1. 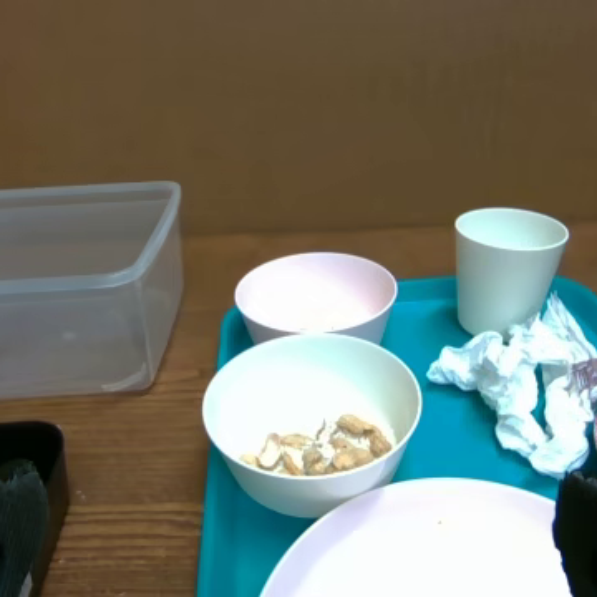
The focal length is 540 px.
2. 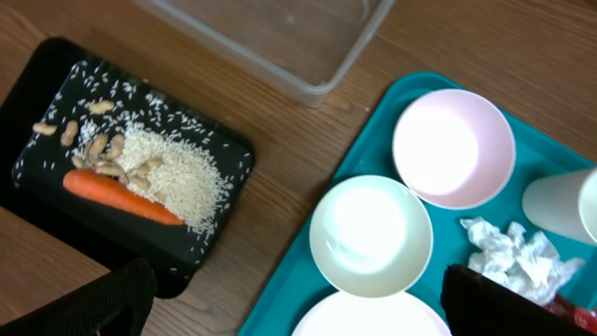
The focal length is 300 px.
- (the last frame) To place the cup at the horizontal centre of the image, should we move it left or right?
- Left
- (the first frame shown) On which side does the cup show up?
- Right
